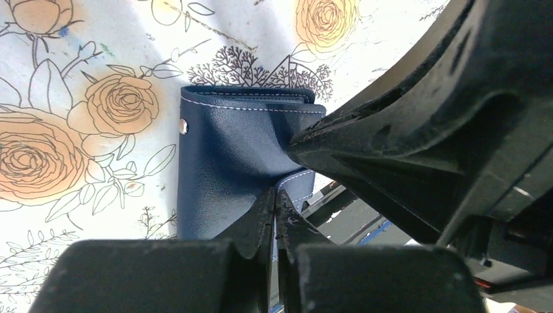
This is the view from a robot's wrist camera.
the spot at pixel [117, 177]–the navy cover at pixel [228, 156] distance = 5.2 cm
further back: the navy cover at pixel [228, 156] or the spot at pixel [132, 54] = The navy cover at pixel [228, 156]
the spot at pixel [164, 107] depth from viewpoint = 12.4 cm
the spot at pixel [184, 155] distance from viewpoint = 13.1 cm
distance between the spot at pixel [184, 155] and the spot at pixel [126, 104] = 3.2 cm
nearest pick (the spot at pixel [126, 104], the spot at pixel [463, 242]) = The spot at pixel [463, 242]
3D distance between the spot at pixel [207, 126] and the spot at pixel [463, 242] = 10.1 cm
